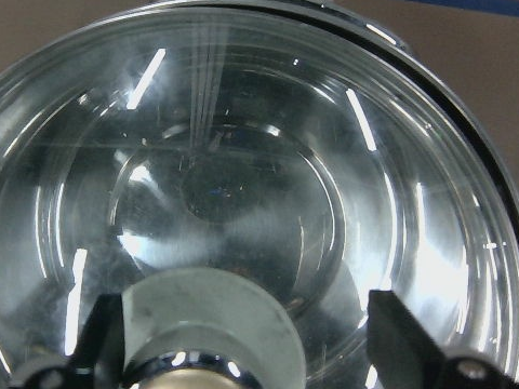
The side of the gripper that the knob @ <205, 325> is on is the left.
